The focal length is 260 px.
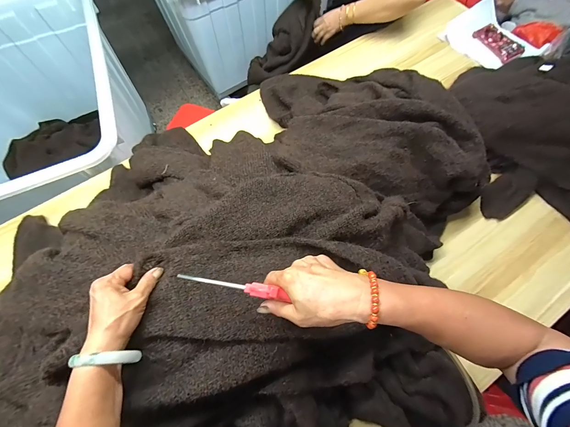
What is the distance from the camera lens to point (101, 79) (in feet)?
2.819

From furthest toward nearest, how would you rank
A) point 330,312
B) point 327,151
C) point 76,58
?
point 76,58
point 327,151
point 330,312

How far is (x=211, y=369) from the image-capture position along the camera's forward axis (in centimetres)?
35.3

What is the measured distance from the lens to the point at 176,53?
196.3 cm

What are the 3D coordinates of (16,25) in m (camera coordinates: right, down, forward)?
(-1.125, -0.788, 1.096)

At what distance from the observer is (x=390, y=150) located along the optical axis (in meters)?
0.582

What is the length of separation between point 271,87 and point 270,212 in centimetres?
59.7

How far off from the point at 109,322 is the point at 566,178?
0.986 metres

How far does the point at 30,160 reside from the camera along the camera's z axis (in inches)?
47.62

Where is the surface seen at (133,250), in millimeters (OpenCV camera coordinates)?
(-252, 61, 435)

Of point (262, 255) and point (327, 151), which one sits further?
point (327, 151)

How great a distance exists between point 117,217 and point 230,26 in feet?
3.983

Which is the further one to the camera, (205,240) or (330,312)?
(205,240)

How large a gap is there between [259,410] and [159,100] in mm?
1904

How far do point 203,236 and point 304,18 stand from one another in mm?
961

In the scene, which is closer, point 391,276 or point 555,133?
point 391,276

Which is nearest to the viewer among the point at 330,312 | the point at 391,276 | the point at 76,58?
the point at 330,312

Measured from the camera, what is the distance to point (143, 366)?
0.331 meters

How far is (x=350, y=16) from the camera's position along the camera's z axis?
0.902 metres

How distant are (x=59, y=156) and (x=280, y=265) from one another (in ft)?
4.726

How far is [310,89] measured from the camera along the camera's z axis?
852 mm

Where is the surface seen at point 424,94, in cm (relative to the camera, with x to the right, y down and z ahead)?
(34.0, -29.1, 63.7)

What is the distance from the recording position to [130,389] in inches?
12.46
